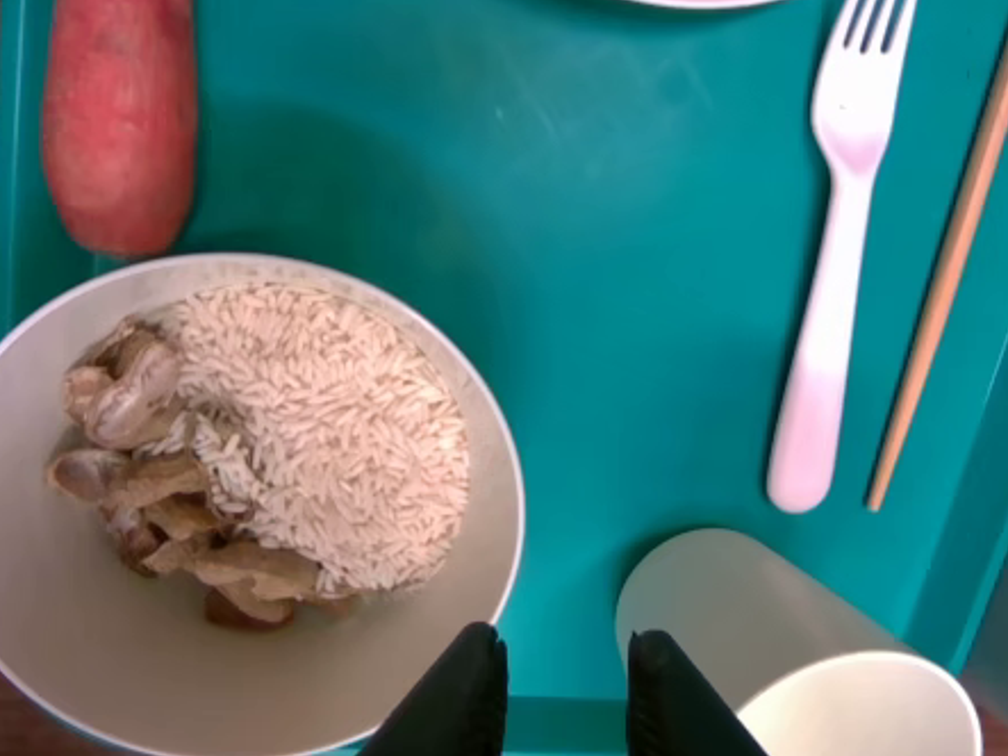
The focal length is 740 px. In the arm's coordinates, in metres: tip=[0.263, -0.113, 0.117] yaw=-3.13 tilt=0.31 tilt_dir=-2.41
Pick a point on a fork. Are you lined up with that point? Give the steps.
Fork: pixel (856, 85)
Going straight down, the gripper lands at: (479, 447)
Gap right in the image ~ 0.108 m
Gap up in the image ~ 0.090 m
Image right, in the arm's axes = (cos(yaw), sin(yaw)) = (cos(-3.13), sin(-3.13)) = (-1.000, -0.012)
Image up, in the arm's axes = (-sin(yaw), cos(yaw)) = (0.012, -1.000)
Move = gap right * image right + gap up * image up = 0.108 * (-1.000, -0.012) + 0.090 * (0.012, -1.000) = (-0.107, -0.091) m
Goal = tip + move = (0.263, -0.113) + (-0.107, -0.091) = (0.156, -0.204) m
Length of the move = sqrt((-0.107)**2 + (-0.091)**2) = 0.140 m
Lined up (within 0.02 m)? 0.140 >= 0.02, so no
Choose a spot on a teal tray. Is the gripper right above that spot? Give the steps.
Teal tray: pixel (524, 149)
Going straight down, the gripper lands at: (479, 447)
Gap right in the image ~ 0.017 m
Gap up in the image ~ 0.071 m
Image right, in the arm's axes = (cos(yaw), sin(yaw)) = (cos(-3.13), sin(-3.13)) = (-1.000, -0.012)
Image up, in the arm's axes = (-sin(yaw), cos(yaw)) = (0.012, -1.000)
Move = gap right * image right + gap up * image up = 0.017 * (-1.000, -0.012) + 0.071 * (0.012, -1.000) = (-0.016, -0.071) m
Goal = tip + move = (0.263, -0.113) + (-0.016, -0.071) = (0.247, -0.184) m
Length of the move = sqrt((-0.016)**2 + (-0.071)**2) = 0.073 m
Lined up (within 0.02 m)? 0.073 >= 0.02, so no
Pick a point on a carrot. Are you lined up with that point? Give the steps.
Carrot: pixel (119, 108)
Going straight down, the gripper lands at: (479, 447)
Gap right in the image ~ -0.071 m
Gap up in the image ~ 0.075 m
Image right, in the arm's axes = (cos(yaw), sin(yaw)) = (cos(-3.13), sin(-3.13)) = (-1.000, -0.012)
Image up, in the arm's axes = (-sin(yaw), cos(yaw)) = (0.012, -1.000)
Move = gap right * image right + gap up * image up = -0.071 * (-1.000, -0.012) + 0.075 * (0.012, -1.000) = (0.072, -0.074) m
Goal = tip + move = (0.263, -0.113) + (0.072, -0.074) = (0.335, -0.187) m
Length of the move = sqrt(0.072**2 + (-0.074)**2) = 0.103 m
Lined up (within 0.02 m)? 0.103 >= 0.02, so no
